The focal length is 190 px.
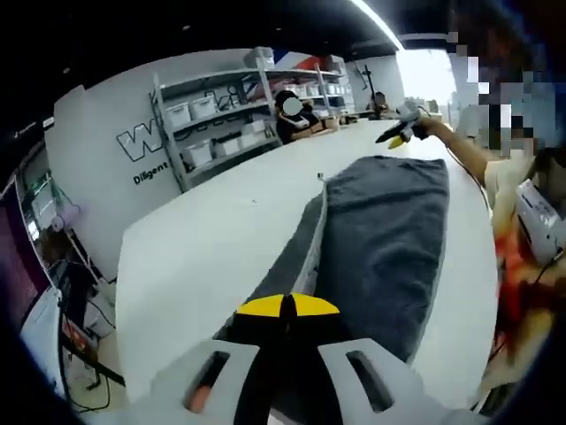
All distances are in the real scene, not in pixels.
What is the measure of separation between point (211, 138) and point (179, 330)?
9.327ft

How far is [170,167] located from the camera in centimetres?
217.6

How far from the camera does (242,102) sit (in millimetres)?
2752

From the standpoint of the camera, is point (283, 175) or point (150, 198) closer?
point (283, 175)

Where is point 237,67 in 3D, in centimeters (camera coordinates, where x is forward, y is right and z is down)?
(248.4, -84.9, -252.8)

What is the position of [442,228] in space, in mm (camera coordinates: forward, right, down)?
(233, 263, 27)

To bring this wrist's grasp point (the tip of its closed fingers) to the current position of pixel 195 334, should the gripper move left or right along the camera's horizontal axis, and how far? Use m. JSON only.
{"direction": "left", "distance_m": 0.124}

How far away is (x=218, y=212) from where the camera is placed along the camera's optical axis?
54.7cm

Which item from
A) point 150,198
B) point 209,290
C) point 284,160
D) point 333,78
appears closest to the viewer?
point 209,290

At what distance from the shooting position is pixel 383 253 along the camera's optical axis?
0.776ft

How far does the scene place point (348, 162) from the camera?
25.09 inches

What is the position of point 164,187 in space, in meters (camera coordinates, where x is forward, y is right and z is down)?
(2.175, -1.659, -0.347)

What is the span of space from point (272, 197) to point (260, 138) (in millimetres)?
2243

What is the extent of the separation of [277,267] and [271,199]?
0.276m

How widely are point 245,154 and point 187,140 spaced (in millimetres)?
965

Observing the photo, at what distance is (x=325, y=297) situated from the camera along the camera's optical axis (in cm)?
21.1

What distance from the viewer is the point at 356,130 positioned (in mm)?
1262

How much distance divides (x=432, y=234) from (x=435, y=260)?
0.193 ft

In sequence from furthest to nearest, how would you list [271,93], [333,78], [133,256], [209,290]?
1. [333,78]
2. [271,93]
3. [133,256]
4. [209,290]

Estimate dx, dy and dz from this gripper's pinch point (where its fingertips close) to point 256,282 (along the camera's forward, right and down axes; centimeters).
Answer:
(14.4, -4.3, 5.6)

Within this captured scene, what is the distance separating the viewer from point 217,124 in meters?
2.550

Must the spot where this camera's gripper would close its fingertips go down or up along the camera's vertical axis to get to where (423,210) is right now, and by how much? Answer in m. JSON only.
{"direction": "up", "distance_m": 0.055}

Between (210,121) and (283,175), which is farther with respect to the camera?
(210,121)

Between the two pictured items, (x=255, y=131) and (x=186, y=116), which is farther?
(x=255, y=131)

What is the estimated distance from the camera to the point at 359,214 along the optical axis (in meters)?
0.330

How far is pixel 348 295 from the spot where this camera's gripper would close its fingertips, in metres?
0.120

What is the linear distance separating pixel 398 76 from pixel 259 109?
4506 millimetres
